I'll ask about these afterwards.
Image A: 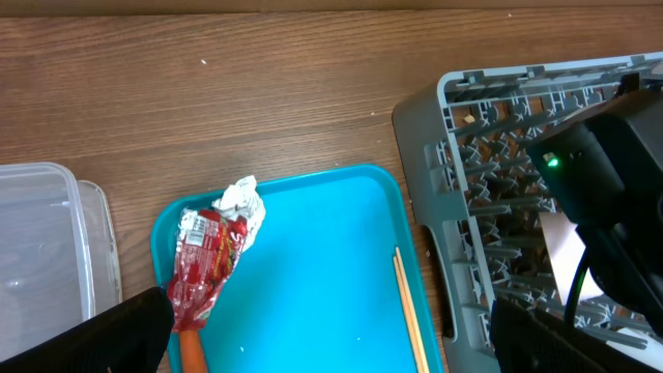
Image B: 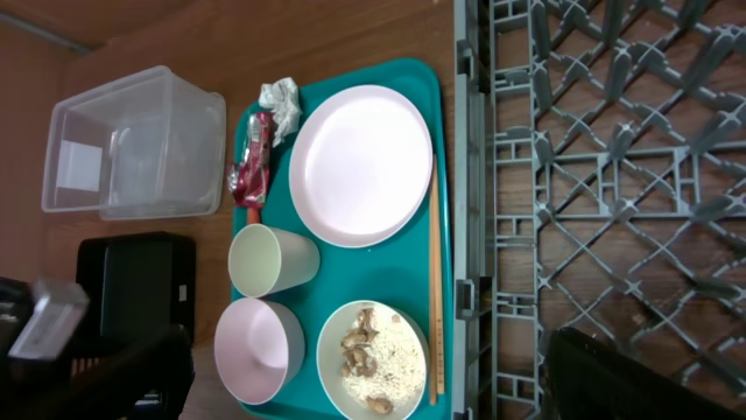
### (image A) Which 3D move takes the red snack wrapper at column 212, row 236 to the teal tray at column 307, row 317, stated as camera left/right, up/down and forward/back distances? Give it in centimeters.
right: 9.7 cm, down: 10.4 cm, forward: 4.7 cm

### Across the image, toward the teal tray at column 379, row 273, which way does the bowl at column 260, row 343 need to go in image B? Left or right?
right

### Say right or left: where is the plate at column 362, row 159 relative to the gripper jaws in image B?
left

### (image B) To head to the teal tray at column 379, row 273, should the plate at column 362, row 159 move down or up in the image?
down

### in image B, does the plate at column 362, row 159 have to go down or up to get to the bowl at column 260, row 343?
down

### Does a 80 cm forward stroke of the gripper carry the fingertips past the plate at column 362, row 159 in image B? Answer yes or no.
yes

